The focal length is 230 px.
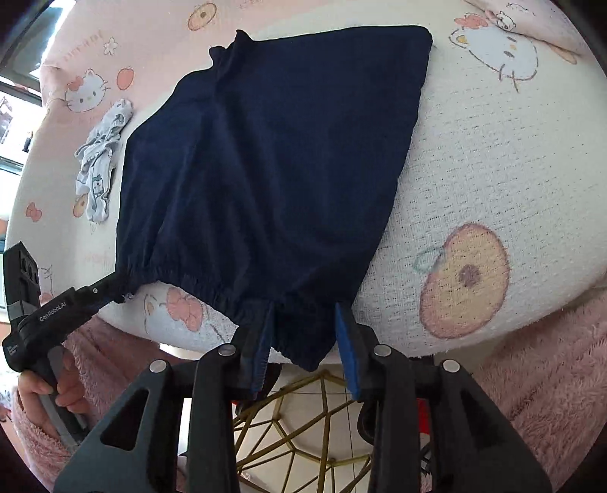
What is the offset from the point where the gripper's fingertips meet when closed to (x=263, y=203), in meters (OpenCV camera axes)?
(-0.025, -0.064, 0.013)

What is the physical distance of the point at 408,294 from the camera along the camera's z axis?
0.110 m

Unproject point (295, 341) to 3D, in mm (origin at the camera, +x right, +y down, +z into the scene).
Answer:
(-4, 53, 123)

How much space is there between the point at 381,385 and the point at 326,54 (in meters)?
0.205

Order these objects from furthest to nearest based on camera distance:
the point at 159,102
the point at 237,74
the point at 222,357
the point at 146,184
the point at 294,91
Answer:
the point at 159,102 → the point at 146,184 → the point at 237,74 → the point at 294,91 → the point at 222,357

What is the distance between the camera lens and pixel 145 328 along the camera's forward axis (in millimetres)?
195

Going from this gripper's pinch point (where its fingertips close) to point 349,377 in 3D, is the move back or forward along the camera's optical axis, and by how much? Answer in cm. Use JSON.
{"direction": "back", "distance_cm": 5.5}

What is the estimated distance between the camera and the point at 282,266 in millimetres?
133

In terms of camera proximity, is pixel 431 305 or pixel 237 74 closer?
pixel 431 305

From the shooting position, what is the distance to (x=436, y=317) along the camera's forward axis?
0.336ft

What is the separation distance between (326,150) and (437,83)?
0.101 metres

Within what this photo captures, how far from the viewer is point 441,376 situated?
0.062m

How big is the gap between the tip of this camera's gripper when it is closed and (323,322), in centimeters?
1.3

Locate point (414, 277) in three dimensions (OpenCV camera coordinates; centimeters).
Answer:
(5.7, 1.6, 11.0)

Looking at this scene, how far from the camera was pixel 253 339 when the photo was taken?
0.277ft

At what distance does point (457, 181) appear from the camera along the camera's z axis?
10.5 centimetres

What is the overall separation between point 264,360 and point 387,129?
5.42 inches

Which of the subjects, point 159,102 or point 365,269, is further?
point 159,102

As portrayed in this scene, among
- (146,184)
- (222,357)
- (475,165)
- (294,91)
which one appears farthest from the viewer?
(146,184)

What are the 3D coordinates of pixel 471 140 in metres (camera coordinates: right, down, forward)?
(0.102, -0.065, 0.103)

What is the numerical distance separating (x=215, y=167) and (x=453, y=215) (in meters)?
0.161

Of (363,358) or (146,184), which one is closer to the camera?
(363,358)

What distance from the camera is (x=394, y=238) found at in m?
0.117

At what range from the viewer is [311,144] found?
13.4 cm

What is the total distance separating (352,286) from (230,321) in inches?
3.37

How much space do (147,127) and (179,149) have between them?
0.346ft

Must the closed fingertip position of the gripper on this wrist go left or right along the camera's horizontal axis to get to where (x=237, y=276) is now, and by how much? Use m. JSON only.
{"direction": "left", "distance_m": 0.042}
